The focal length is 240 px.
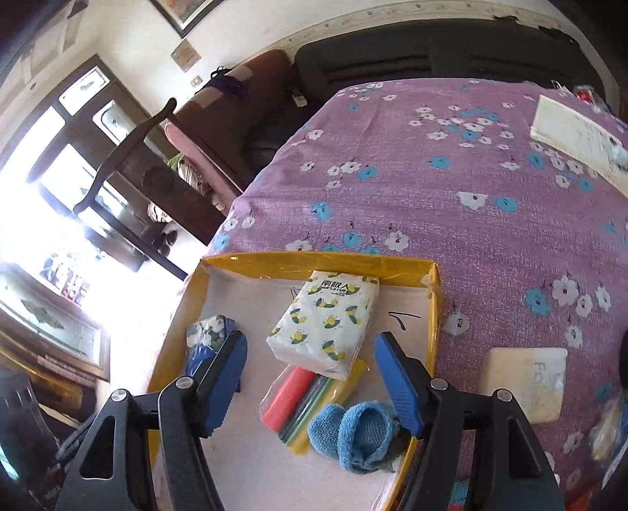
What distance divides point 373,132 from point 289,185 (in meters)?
0.152

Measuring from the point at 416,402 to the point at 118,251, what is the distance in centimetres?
323.6

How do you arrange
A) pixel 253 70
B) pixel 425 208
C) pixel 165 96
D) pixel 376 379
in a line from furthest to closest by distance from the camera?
pixel 165 96 > pixel 253 70 > pixel 425 208 > pixel 376 379

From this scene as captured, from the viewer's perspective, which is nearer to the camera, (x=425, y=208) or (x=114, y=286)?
(x=425, y=208)

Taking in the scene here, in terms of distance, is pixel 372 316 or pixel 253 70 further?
pixel 253 70

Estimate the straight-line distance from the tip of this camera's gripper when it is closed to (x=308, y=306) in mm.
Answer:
37

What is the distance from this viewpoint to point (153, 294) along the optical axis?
76.54 inches

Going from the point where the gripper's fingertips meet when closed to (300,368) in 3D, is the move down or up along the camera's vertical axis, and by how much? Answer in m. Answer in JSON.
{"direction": "down", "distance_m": 0.031}

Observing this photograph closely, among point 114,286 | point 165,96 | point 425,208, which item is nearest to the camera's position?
point 425,208

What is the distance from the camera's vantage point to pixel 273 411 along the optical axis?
148 mm

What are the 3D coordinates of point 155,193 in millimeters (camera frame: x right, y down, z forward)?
(-473, -238, 599)

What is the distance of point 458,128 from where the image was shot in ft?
0.780

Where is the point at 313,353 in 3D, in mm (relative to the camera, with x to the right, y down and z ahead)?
(2, 48, 135)

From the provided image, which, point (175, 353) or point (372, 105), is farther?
point (372, 105)

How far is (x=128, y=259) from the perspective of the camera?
2.359 metres

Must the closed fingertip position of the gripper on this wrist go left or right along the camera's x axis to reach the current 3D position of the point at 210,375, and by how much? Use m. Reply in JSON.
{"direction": "left", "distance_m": 0.038}

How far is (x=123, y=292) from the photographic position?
240.9 centimetres

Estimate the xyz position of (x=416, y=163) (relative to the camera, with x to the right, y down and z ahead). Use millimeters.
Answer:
(122, -123, 237)

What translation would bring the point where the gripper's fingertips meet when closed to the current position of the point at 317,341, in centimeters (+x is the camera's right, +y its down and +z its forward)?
(0.3, 0.5, 1.2)

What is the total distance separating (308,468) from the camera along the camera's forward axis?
130 mm

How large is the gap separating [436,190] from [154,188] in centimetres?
73.6

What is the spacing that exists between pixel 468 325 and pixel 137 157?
828 millimetres

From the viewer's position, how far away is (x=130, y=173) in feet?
1.729

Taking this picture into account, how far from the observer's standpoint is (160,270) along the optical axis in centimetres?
210.0

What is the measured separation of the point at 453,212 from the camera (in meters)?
0.180

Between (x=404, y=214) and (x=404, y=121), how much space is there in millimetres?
203

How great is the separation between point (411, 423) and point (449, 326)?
10.7cm
